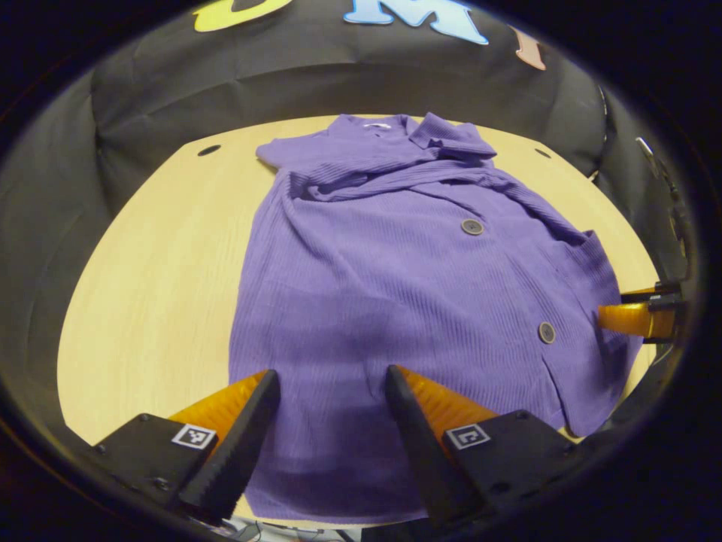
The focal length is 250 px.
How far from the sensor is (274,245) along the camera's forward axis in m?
0.194

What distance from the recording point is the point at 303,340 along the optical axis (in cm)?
14.7

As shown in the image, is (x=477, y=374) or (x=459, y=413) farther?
(x=477, y=374)

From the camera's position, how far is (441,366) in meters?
0.139

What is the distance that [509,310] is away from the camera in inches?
6.45

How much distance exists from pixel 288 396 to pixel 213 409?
0.055m

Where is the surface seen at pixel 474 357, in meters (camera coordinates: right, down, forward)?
(0.080, 0.066, 0.142)

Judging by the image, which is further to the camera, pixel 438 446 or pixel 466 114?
pixel 466 114

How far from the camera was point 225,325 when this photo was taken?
6.28 inches

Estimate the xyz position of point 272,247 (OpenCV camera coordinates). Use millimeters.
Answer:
(-74, -23, 192)

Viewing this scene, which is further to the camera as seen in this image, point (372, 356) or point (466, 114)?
point (466, 114)

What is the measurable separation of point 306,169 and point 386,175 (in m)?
0.088

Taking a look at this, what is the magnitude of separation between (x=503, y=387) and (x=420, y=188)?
230 mm

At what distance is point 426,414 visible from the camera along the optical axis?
87mm

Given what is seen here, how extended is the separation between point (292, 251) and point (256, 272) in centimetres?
3.6

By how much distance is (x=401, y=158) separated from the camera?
24.9cm

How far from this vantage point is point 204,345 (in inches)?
5.80

